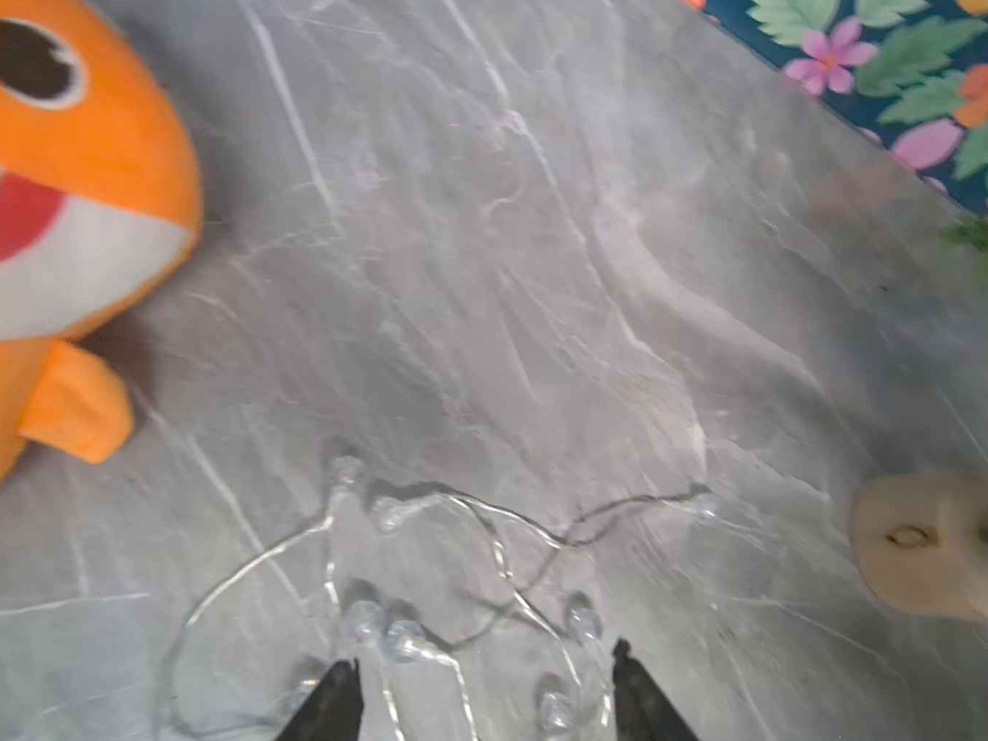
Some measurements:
distance gripper fingertips→the orange shark plush? I need it in mm. Roughly is fine. Answer: 180
How much should the hand move in the plane perpendicular to the gripper's axis to point right at the bulb at 558,715? I need it in mm. Roughly is fine. Use signs: + is right and down. Answer: +31, +138
Please estimate how far the bulb at 558,715 lies ahead of the gripper tips along its pointing axis. I need it in mm. Roughly is fine. Answer: 82
